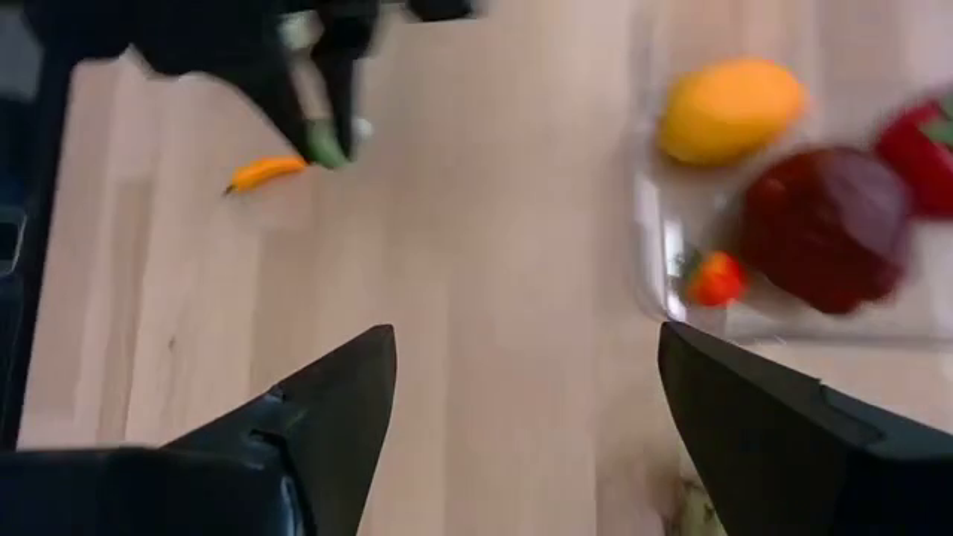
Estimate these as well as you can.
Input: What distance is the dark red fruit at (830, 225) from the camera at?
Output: roughly 8.7 inches
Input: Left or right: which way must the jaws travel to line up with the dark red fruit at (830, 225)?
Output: right
